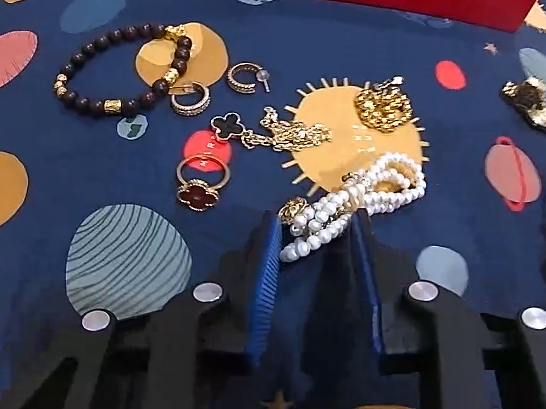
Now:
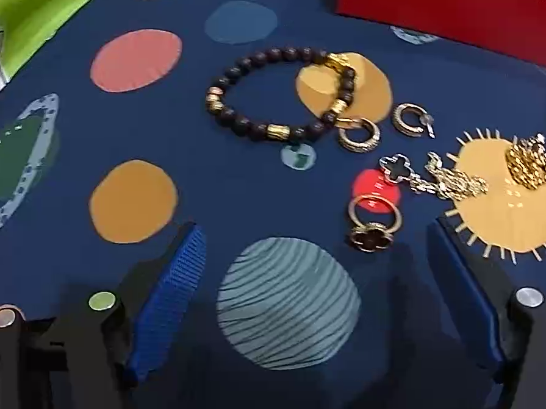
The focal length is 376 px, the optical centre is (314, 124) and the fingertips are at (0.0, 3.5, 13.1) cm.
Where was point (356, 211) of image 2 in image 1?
[183, 171]
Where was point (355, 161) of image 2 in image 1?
[187, 124]
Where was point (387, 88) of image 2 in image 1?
[224, 51]
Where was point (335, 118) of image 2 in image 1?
[167, 86]
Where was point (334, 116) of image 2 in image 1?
[165, 84]
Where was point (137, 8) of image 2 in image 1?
[4, 14]
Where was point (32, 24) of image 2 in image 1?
out of view
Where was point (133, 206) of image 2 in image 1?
out of view
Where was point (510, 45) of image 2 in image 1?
out of view
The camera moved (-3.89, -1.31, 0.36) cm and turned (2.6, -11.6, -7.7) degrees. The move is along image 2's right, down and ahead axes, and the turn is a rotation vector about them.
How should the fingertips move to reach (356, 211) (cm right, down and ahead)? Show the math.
In image 1: (183, 171)
Lens distortion: small
Without the rotation = (183, 171) rotated by (-2.6, 11.6, 7.7) degrees = (257, 173)
Disparity in x = 257 - 356 = -99 px
Pixels from centre = 257 - 314 = -57 px
Depth = (focal length * move right - pixels from centre * move ahead) / disparity = (376 * (-3.89) - (-57) * 0.36) / (-99) = (-1462.64 - (-20.52)) / (-99) = -1442.12 / (-99) = 14.6 cm
Right of the camera ~ 1.7 cm
Down from the camera ~ 3.5 cm
Offset = (right, down, depth) - fingertips = (1.7, 3.5, 14.6) - (0.0, 3.5, 13.1) = (1.7, 0.0, 1.5) cm
Would closing now pinch that exact spot? maybe
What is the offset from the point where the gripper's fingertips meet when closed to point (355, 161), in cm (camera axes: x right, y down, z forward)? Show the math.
In image 1: (187, 124)
Lens distortion: small
Without the rotation = (187, 124) rotated by (-2.6, 11.6, 7.7) degrees = (267, 129)
Disparity in x = 267 - 355 = -88 px
Pixels from centre = 267 - 314 = -47 px
Depth = (focal length * move right - pixels from centre * move ahead) / disparity = (376 * (-3.89) - (-47) * 0.36) / (-88) = (-1462.64 - (-16.92)) / (-88) = -1445.72 / (-88) = 16.4 cm
Right of the camera = (x - centre x) * depth / focal length = (355 - 314) * 16.4 / 376 = 1.8 cm
Down from the camera = (y - centre y) * depth / focal length = (161 - 124) * 16.4 / 376 = 1.6 cm
Offset = (right, down, depth) - fingertips = (1.8, 1.6, 16.4) - (0.0, 3.5, 13.1) = (1.8, -1.9, 3.3) cm
Would closing now pinch that exact spot? no
